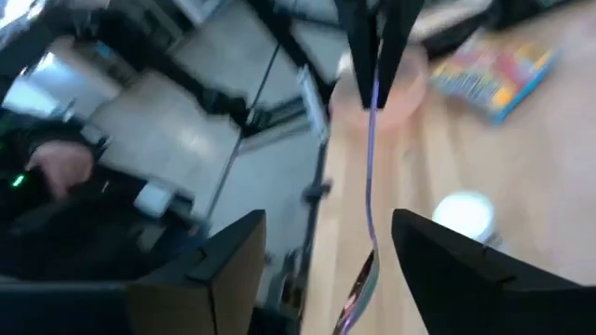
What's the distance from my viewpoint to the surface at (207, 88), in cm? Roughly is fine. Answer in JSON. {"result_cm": 69}
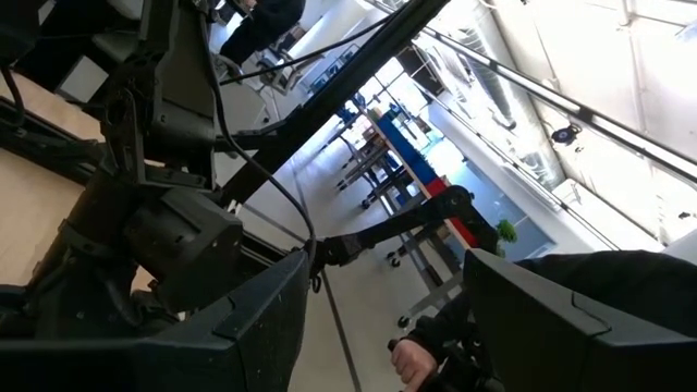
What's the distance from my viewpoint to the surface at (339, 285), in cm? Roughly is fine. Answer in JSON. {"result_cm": 296}
